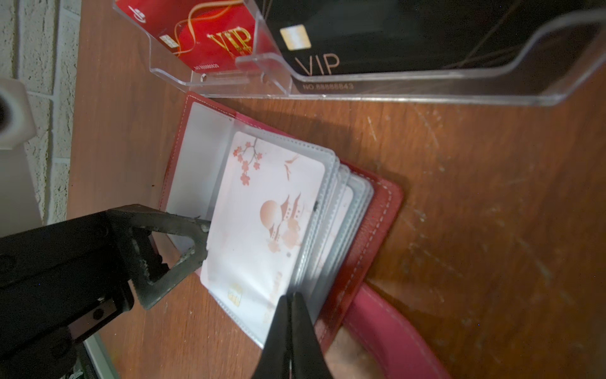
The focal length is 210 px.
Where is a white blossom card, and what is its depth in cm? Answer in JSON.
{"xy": [262, 213], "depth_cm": 10.0}
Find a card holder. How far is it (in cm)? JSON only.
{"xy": [380, 203], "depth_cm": 8.7}
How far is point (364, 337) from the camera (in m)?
0.088
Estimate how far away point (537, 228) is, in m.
0.064
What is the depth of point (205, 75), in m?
0.158
